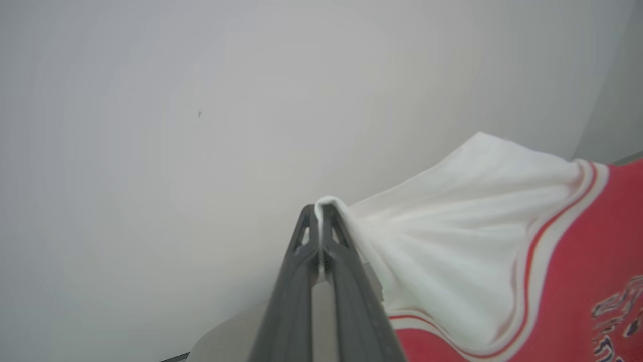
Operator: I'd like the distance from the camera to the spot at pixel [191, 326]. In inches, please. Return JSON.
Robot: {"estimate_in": 21.0}
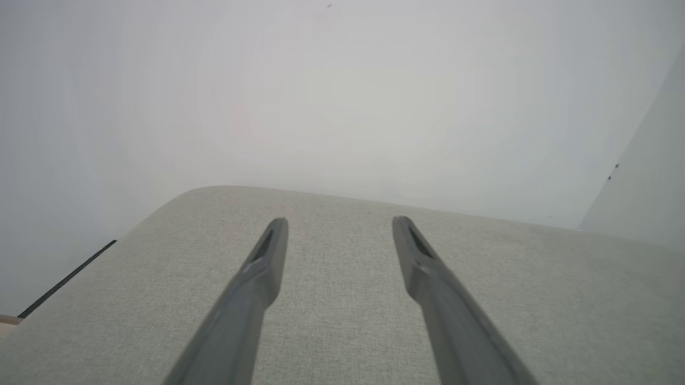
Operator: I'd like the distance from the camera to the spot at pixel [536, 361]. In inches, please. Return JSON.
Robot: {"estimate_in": 9.2}
